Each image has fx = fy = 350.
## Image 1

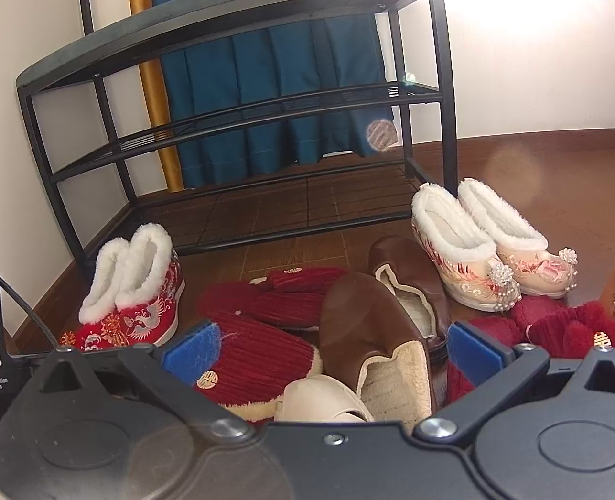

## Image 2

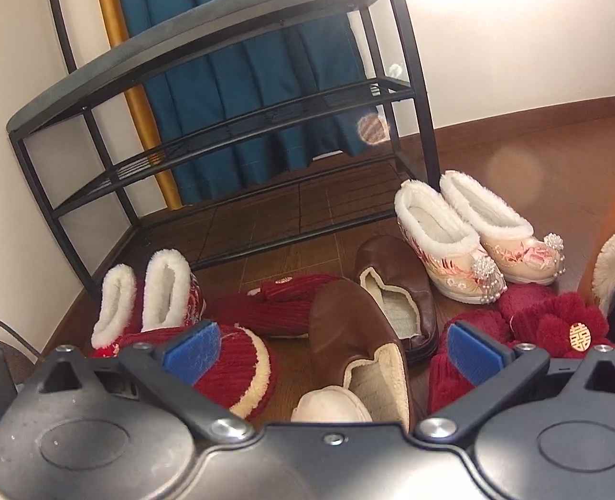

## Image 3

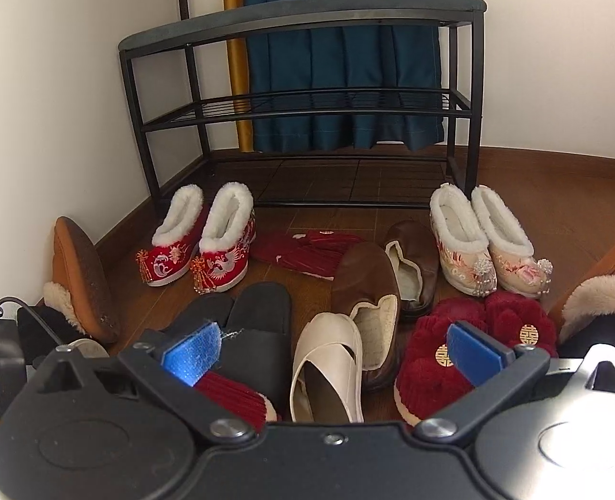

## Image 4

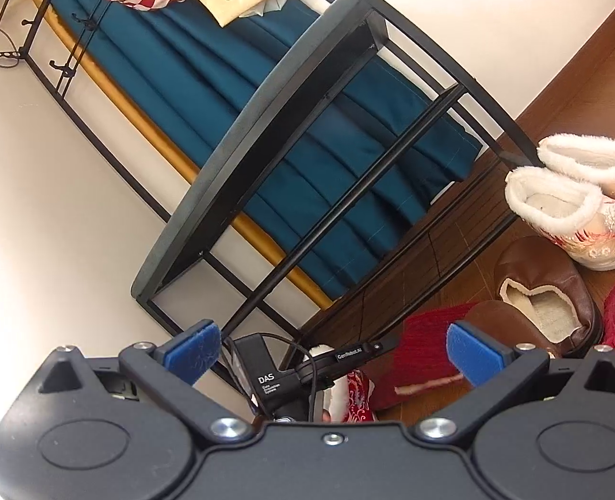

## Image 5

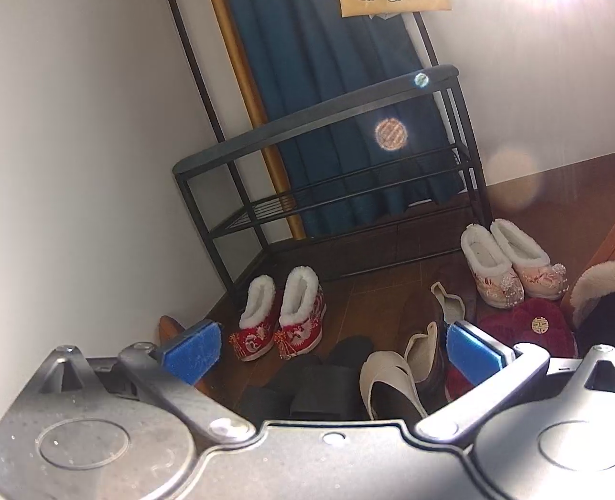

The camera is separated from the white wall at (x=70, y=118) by 65 centimeters.
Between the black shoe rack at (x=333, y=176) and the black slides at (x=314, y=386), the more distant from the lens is the black shoe rack.
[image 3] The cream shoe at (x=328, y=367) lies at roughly 38 centimeters from the camera.
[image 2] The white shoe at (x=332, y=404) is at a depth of 31 centimeters.
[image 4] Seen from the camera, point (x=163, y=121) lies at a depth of 91 centimeters.
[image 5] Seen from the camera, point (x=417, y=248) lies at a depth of 101 centimeters.
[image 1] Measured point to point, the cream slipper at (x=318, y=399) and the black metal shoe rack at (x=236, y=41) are 78 centimeters apart.
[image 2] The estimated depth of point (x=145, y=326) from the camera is 51 centimeters.
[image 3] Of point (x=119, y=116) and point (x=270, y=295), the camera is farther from point (x=119, y=116).
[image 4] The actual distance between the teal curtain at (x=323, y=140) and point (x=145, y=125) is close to 55 centimeters.
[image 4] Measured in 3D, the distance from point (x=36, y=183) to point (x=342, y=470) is 104 centimeters.
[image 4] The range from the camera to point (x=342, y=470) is 5 centimeters.
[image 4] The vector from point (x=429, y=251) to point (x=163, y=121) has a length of 79 centimeters.
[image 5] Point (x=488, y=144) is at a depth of 106 centimeters.
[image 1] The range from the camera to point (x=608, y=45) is 73 centimeters.
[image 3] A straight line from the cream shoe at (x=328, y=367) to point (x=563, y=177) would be 101 centimeters long.
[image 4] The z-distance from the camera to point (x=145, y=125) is 95 centimeters.
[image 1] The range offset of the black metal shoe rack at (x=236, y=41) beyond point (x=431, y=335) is 34 centimeters.
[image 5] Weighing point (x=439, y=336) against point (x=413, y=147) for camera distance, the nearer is point (x=439, y=336).
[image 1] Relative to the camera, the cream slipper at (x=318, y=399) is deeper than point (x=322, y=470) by 24 centimeters.
